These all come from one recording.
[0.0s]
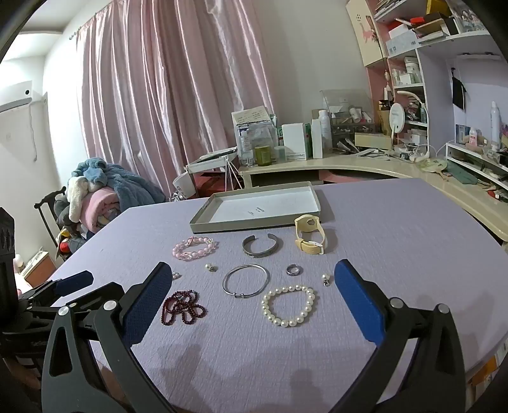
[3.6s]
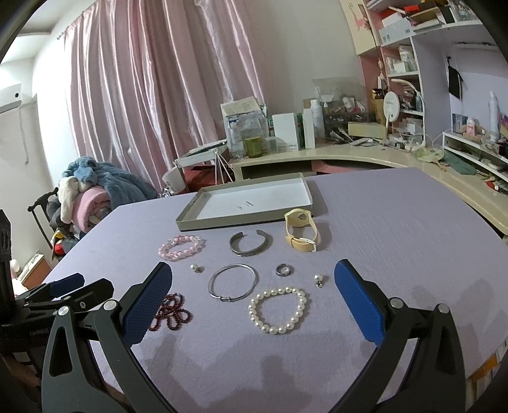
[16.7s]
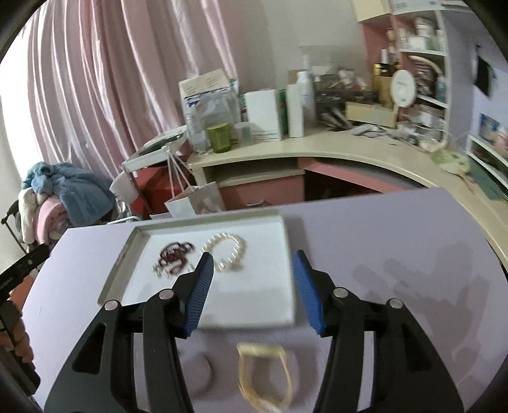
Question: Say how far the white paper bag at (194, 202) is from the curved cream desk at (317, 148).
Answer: Somewhere around 17.3 inches.

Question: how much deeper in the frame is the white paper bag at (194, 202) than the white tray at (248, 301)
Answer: The gap is 15.9 inches.

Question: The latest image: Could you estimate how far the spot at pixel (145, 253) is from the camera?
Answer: Depth: 12.8 inches.

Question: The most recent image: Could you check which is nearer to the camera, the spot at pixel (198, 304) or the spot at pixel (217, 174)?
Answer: The spot at pixel (198, 304), I think.

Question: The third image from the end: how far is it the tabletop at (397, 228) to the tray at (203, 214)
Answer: ~18.4 inches

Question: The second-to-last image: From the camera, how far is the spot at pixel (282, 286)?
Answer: Depth: 9.6 inches.

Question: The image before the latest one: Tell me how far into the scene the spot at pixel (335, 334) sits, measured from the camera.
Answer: Roughly 6.5 inches from the viewpoint.

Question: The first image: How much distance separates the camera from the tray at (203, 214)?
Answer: Close to 20.4 inches.

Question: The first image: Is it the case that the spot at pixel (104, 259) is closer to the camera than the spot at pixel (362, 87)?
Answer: yes

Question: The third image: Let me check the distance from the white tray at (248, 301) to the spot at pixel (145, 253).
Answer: Straight line: 8.9 inches.

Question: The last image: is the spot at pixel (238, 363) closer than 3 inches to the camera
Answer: no

